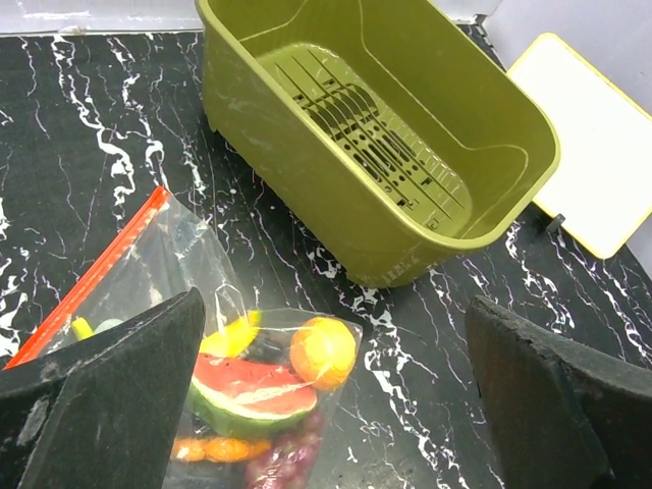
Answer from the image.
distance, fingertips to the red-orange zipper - 13.1 in
